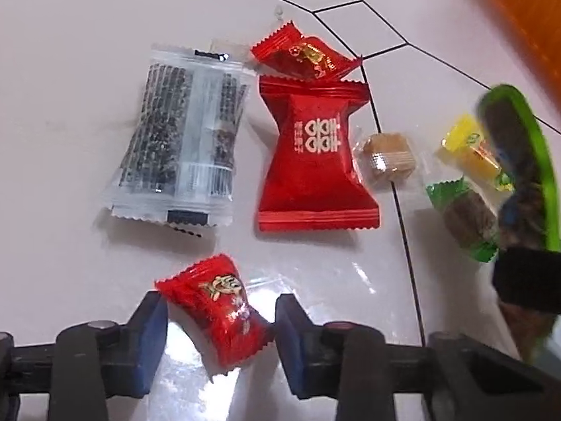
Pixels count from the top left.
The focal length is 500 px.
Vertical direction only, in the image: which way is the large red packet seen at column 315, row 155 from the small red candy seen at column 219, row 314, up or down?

up

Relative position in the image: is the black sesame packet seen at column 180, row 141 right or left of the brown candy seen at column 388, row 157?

left

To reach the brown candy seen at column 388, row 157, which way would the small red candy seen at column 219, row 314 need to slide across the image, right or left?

right

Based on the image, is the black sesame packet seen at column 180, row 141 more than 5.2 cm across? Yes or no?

no

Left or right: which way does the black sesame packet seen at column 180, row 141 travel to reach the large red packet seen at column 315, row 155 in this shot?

right

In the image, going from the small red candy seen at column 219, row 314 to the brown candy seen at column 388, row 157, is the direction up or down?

up

